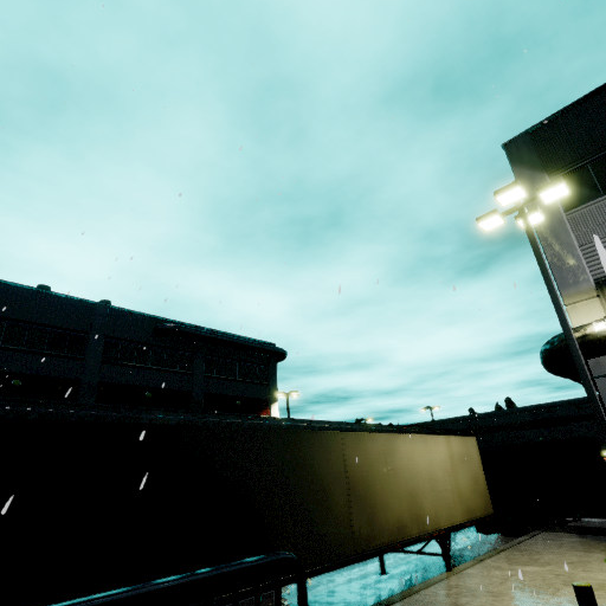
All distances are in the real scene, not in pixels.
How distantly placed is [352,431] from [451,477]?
4.84m

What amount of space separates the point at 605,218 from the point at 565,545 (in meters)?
11.1

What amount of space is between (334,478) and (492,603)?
13.4 ft

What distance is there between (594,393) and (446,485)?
477 centimetres

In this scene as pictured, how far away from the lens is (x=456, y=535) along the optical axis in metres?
17.4

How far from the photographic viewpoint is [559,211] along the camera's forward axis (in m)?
14.2

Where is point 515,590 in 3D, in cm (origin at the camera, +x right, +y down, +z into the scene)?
(482, 653, 862)

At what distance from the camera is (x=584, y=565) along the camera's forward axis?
10273 mm

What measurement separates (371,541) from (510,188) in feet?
32.5

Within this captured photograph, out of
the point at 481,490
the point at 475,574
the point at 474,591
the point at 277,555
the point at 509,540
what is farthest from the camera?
the point at 509,540

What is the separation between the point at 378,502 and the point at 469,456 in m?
5.71

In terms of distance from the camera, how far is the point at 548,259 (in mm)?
14007

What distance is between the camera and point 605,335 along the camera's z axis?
36.6 ft

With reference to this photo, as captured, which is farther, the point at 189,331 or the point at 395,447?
the point at 189,331

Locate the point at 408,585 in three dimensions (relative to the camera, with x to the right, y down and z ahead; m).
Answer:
(2.91, 7.81, 10.40)

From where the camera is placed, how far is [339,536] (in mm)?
7770

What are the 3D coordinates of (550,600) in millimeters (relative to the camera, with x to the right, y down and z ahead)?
(5104, 6152, 7838)

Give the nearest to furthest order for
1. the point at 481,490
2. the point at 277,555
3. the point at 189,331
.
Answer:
1. the point at 277,555
2. the point at 481,490
3. the point at 189,331

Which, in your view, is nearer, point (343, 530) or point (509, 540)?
point (343, 530)

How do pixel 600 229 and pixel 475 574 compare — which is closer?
pixel 475 574

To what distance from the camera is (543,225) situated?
14.4m

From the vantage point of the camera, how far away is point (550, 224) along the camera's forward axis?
14.3 m

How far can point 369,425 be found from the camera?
985 cm
